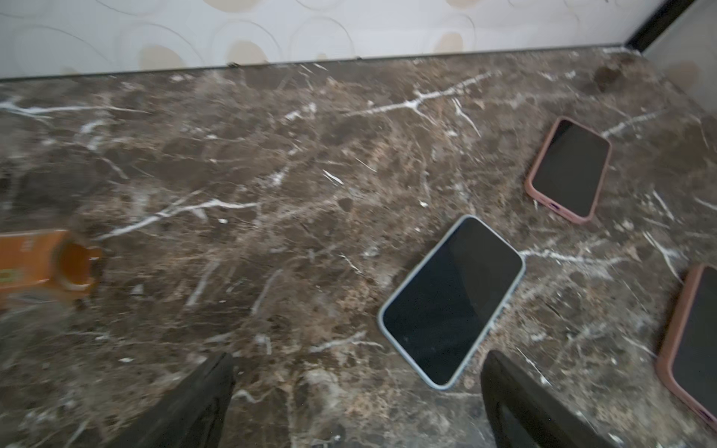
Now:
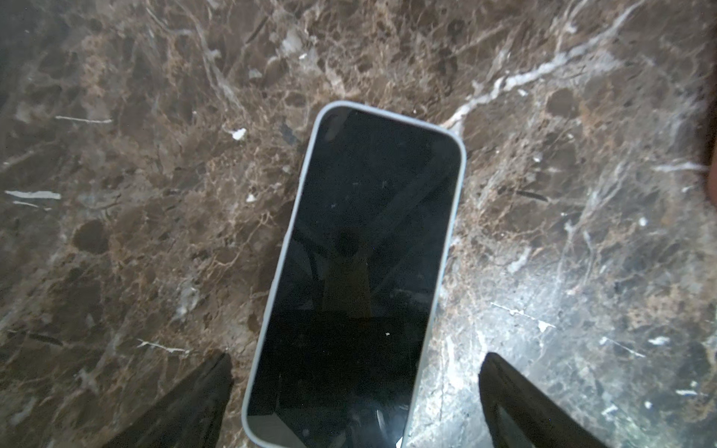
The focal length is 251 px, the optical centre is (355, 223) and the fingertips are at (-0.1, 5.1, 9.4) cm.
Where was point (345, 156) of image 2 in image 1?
[468, 240]
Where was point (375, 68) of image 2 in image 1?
[491, 214]
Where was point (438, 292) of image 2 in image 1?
[490, 324]
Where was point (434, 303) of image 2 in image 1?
[486, 327]
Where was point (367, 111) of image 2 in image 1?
[484, 226]
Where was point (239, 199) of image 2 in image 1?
[412, 227]
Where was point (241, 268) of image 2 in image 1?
[400, 253]
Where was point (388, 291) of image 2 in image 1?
[469, 301]
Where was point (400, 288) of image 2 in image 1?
[474, 303]
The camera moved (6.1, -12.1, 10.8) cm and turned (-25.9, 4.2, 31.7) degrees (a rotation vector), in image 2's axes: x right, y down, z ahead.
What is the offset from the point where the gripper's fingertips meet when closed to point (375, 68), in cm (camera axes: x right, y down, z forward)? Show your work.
In image 1: (491, 214)
Lens distortion: small
Without the rotation = (491, 214) rotated by (25.9, -4.2, -31.7) degrees = (430, 16)
Parallax in x = 430 - 375 = 55 px
Pixels from centre = 430 - 355 = 75 px
Depth = (focal length * move right - pixels from centre * move ahead) / parallax = (251 * 6.1 - 75 * 10.8) / 55 = (1531.1 - 810) / 55 = 721.1 / 55 = 13.1 cm
Right of the camera ≈ 1.1 cm
Down from the camera ≈ -7.6 cm
From the fingertips = (right, down, depth) - fingertips = (1.1, -7.6, 13.1) - (-0.1, 5.1, 9.4) = (1.2, -12.7, 3.7) cm
Between the fingers? no
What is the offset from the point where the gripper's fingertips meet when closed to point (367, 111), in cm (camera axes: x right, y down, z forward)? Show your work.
In image 1: (484, 226)
Lens distortion: small, but non-square pixels can throw off triangulation
Depth ≈ 12.1 cm
Right of the camera ≈ 0.6 cm
Down from the camera ≈ -5.1 cm
From the fingertips = (right, down, depth) - fingertips = (0.6, -5.1, 12.1) - (-0.1, 5.1, 9.4) = (0.7, -10.2, 2.7) cm
Between the fingers? no
